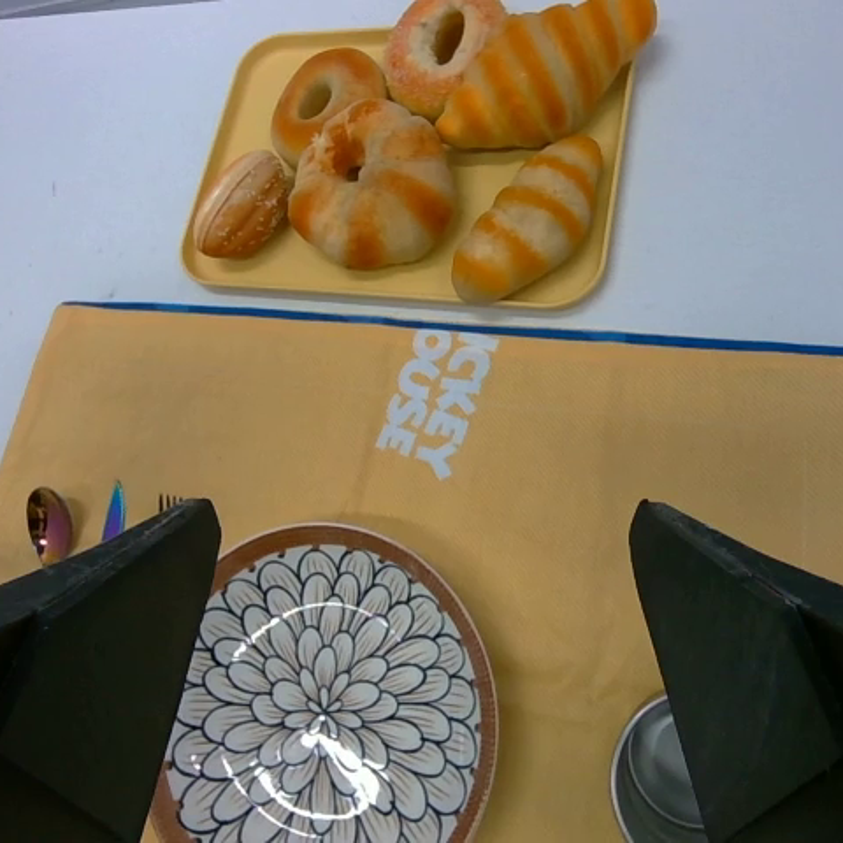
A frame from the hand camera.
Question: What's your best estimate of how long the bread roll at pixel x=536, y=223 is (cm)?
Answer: Approx. 12.8 centimeters

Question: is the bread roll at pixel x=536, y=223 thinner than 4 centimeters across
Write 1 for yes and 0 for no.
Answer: 0

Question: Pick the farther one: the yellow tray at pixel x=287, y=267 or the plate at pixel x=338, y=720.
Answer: The yellow tray

